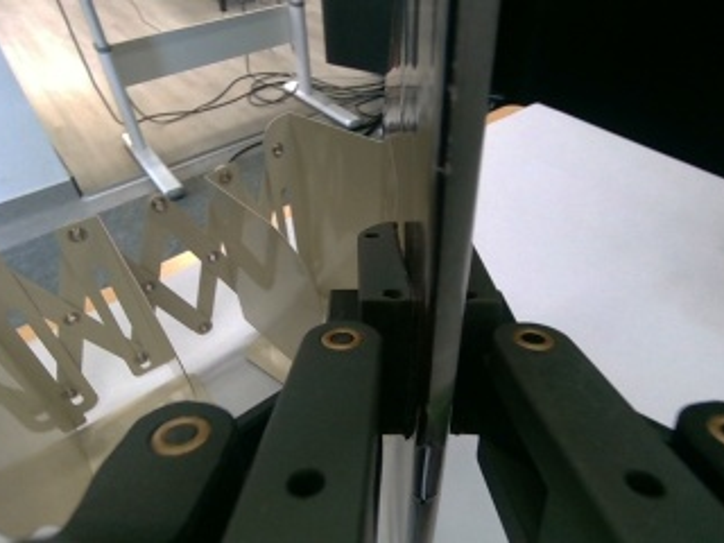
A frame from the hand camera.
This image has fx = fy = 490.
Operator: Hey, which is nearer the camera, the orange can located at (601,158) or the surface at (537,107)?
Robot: No orange can in view, so I can't say.
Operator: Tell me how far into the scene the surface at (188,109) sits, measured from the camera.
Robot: Approximately 2.159 m
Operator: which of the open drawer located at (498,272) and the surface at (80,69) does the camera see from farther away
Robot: No open drawer in view, so I can't say.
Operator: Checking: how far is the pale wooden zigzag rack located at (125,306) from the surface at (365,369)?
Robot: Approximately 0.262 m
